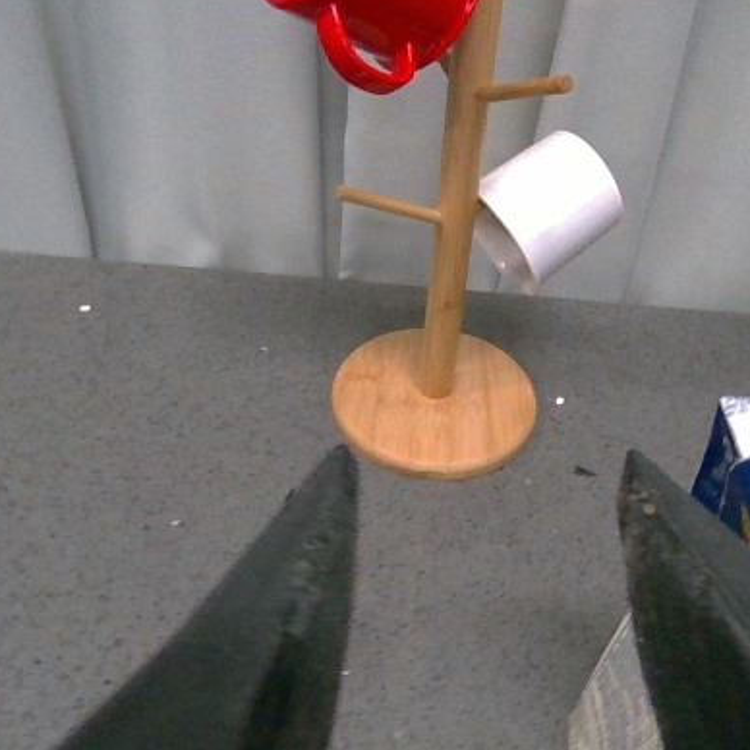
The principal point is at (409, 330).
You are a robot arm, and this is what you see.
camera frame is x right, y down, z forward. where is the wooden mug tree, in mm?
(21, -47, 412)
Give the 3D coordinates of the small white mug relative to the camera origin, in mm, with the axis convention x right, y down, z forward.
(75, -64, 401)
